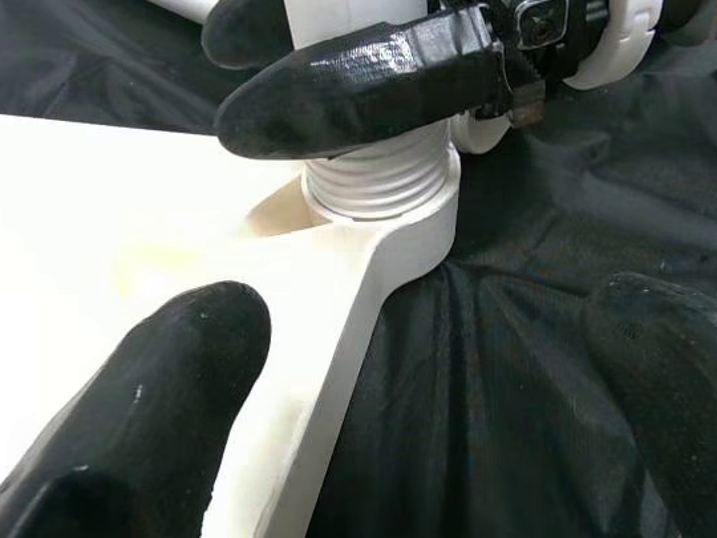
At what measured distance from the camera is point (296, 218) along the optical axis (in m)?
0.19

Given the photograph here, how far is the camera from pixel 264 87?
0.13m

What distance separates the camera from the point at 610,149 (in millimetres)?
215

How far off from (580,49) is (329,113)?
70 millimetres

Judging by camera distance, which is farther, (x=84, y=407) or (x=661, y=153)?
(x=661, y=153)

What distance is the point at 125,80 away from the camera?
0.29m

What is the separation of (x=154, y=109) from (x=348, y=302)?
17.6 cm

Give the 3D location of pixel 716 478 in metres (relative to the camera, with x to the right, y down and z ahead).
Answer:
(0.044, 0.026, 0.063)

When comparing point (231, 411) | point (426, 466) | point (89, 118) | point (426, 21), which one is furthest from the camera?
point (89, 118)

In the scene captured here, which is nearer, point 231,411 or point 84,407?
point 84,407

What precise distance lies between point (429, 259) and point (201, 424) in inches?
4.64

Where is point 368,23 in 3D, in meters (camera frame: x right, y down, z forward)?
(0.003, -0.058, 0.128)

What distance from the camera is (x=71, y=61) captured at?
309 millimetres

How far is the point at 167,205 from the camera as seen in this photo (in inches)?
8.22

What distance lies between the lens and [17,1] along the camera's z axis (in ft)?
1.21

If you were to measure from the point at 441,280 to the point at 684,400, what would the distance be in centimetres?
10.6

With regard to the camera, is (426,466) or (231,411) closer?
(231,411)

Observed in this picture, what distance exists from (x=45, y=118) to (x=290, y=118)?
0.20 metres

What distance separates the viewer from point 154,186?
0.22 meters

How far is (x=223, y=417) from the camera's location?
0.08 meters

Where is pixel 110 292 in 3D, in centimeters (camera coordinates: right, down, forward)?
(-8.5, 0.8, 18.8)

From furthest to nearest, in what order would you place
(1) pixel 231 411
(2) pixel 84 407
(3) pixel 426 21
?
(3) pixel 426 21, (1) pixel 231 411, (2) pixel 84 407

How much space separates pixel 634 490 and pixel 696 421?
0.09 m
